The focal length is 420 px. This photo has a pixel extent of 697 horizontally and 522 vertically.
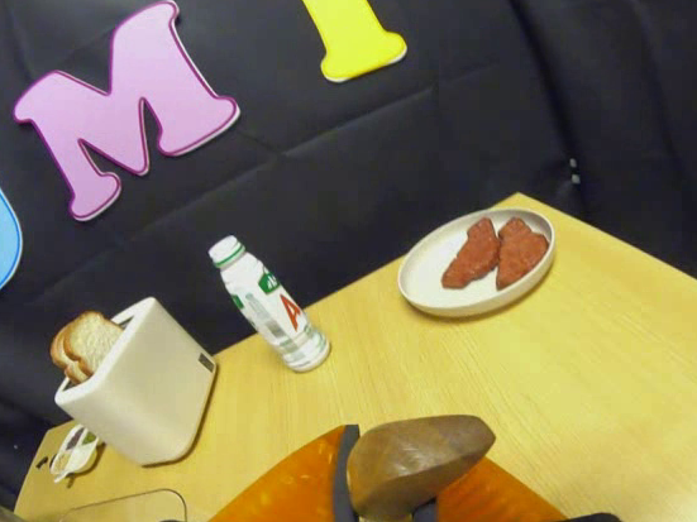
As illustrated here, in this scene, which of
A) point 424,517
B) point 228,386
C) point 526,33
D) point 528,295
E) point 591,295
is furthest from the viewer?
point 526,33

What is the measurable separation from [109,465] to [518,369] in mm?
625

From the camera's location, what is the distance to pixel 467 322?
1.413 ft

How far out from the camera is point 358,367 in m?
0.464

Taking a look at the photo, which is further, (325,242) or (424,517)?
(325,242)

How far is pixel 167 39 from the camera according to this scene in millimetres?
574

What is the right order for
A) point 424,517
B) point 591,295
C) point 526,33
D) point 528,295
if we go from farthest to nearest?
point 526,33 → point 528,295 → point 591,295 → point 424,517

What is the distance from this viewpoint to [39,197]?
598mm

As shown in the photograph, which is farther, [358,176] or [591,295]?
[358,176]

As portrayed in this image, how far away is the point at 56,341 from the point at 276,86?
22.82 inches

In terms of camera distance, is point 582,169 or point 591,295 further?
point 582,169

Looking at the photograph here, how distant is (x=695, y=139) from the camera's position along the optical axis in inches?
19.81

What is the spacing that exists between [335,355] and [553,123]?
746 millimetres

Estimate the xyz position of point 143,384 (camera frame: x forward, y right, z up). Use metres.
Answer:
(0.443, -0.259, -0.176)

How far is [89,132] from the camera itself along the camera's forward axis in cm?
59.1

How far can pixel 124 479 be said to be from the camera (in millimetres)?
447

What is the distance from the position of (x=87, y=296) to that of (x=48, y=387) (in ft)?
0.993

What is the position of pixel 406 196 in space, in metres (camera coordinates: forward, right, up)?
(0.770, 0.111, 0.141)

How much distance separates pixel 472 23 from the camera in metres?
0.681

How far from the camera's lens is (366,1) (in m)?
0.628

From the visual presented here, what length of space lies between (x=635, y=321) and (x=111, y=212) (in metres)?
0.790

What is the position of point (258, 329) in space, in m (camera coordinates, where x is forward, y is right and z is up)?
(0.484, -0.110, -0.095)

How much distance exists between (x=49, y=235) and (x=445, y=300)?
0.715 meters
